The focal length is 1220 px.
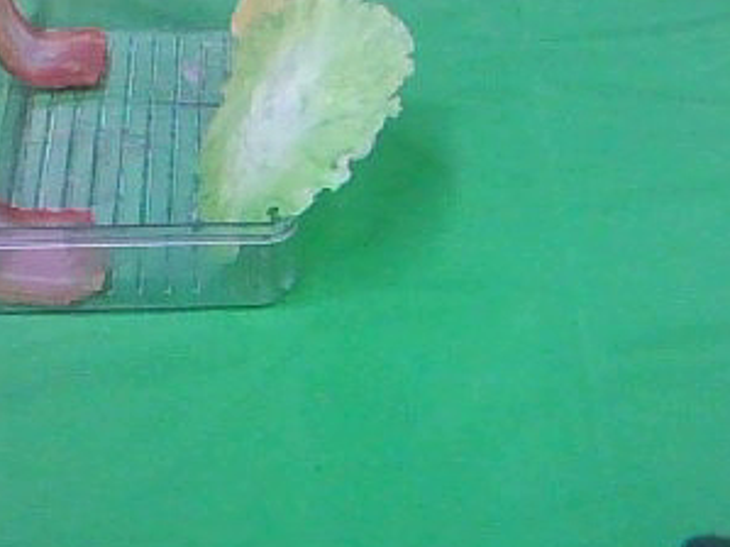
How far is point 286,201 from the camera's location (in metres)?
0.424

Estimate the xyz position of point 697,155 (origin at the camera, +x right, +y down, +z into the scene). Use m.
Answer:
(0.139, -0.049, 0.524)

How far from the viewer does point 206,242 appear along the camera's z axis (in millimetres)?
423

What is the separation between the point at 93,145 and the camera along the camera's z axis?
508mm

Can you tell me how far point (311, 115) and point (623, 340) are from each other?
14.1 centimetres

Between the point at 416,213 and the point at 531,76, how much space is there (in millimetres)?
102

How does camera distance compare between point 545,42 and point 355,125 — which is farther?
point 545,42

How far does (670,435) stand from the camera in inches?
16.82

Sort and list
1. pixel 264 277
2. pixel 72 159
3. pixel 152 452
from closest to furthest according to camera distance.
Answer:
1. pixel 152 452
2. pixel 264 277
3. pixel 72 159

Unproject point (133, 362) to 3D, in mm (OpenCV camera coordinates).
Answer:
(-84, 32, 435)

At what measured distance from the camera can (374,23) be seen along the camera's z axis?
0.459 m

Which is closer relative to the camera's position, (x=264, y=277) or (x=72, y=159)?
(x=264, y=277)

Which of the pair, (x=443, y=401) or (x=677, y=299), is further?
(x=677, y=299)

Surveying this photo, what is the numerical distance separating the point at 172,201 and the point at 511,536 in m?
0.193

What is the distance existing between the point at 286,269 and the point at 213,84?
0.403 ft

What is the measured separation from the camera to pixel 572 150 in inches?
20.54

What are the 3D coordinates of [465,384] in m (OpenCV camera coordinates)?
(0.036, 0.040, 0.437)

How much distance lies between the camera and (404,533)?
0.395 metres

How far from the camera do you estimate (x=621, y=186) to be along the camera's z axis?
20.03 inches

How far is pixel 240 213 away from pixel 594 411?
0.473 feet

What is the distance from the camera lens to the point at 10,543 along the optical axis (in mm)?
384

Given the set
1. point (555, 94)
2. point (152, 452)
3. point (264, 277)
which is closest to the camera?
point (152, 452)

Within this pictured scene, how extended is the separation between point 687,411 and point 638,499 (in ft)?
0.142
